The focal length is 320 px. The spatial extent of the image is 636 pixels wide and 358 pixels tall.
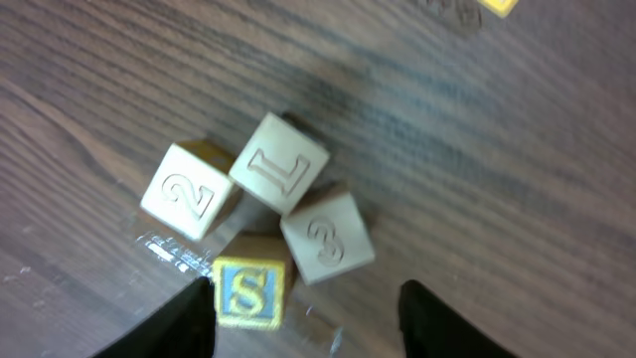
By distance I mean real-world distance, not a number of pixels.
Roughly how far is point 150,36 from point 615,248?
24.3 cm

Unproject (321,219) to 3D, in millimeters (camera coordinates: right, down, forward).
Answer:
(2, 16, 128)

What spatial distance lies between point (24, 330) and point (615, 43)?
1.077 feet

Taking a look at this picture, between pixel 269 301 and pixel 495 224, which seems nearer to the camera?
pixel 269 301

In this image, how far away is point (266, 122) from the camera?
0.12 metres

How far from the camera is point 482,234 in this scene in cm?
15.6

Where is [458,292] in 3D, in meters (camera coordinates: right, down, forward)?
(0.072, 0.058, 0.160)

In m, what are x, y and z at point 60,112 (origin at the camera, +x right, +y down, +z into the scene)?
(-0.126, -0.032, 0.158)

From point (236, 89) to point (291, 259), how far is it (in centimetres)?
8.3

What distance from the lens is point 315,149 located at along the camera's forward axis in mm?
124

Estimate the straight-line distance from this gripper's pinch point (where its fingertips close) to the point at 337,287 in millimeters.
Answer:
73

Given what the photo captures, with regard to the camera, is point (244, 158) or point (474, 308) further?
point (474, 308)

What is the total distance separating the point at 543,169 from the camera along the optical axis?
0.15 metres

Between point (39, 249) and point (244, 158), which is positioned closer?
point (244, 158)

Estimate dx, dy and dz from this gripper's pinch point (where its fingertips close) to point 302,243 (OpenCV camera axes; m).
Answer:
(-0.005, -0.009, 0.035)

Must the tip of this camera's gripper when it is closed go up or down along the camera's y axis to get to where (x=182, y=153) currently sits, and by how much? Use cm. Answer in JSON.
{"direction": "up", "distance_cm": 4.4}

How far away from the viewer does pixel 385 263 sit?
16.0 centimetres

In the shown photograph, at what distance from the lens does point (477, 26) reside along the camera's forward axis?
0.14 metres

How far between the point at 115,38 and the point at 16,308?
0.511 feet

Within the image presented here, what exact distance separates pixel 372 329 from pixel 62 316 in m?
0.17

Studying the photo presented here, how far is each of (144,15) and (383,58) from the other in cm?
11.3

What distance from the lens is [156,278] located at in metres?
0.17

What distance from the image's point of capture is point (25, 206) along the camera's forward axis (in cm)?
16.6

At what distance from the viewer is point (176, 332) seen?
6.7 centimetres

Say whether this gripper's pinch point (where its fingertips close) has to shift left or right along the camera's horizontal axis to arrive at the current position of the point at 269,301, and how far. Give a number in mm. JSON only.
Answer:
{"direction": "left", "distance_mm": 19}
